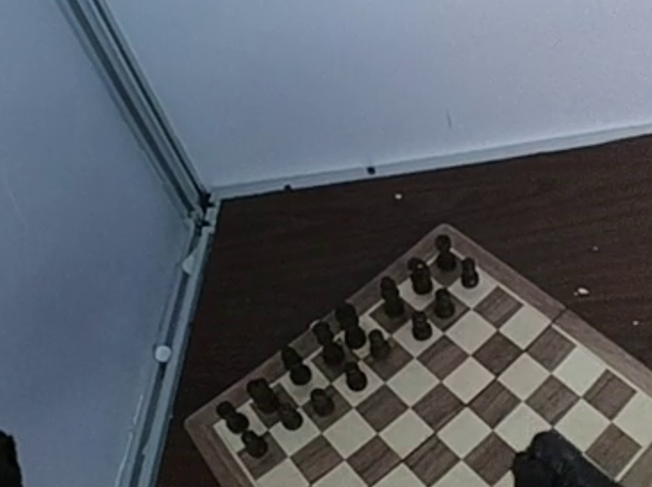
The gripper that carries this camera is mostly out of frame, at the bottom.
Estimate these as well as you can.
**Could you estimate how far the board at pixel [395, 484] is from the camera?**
~36.9 centimeters

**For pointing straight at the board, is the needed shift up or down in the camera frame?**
down

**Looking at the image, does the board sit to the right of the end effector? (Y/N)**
Y

